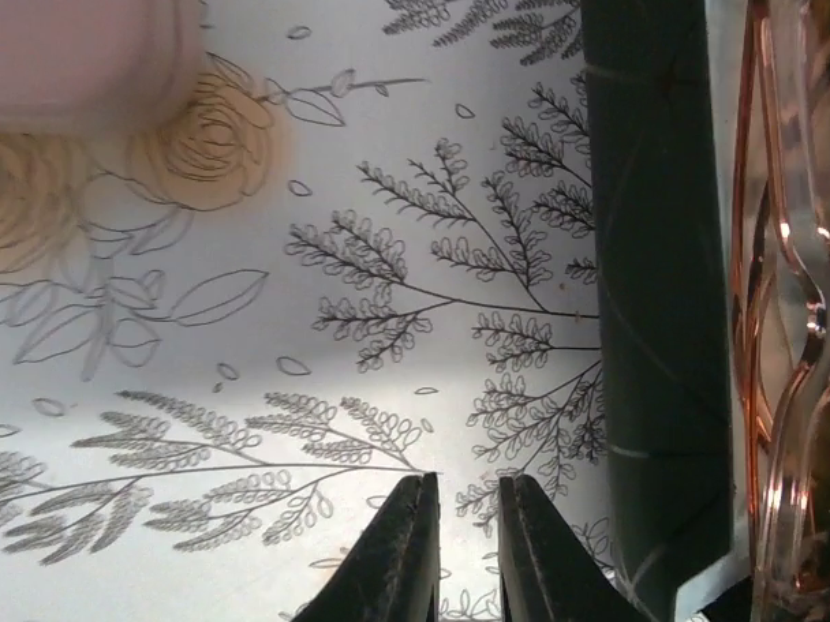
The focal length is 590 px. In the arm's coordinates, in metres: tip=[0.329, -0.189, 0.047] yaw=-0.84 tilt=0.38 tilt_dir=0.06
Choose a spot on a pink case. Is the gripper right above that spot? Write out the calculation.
Pink case: at (51, 49)
Spot straight below the gripper: (427, 423)
Gap right in the picture ≈ -0.068 m
Gap up in the picture ≈ 0.078 m
Picture right, in the arm's axes = (cos(yaw), sin(yaw)) = (cos(-0.84), sin(-0.84)) = (0.667, -0.745)
Picture up, in the arm's axes = (-sin(yaw), cos(yaw)) = (0.745, 0.667)
Move = gap right × picture right + gap up × picture up = -0.068 × (0.667, -0.745) + 0.078 × (0.745, 0.667) = (0.013, 0.103) m
Goal = tip + move = (0.329, -0.189) + (0.013, 0.103) = (0.342, -0.086) m
Distance to move = √(0.013² + 0.103²) = 0.104 m
Lined up (within 0.02 m)? 0.104 ≥ 0.02, so no
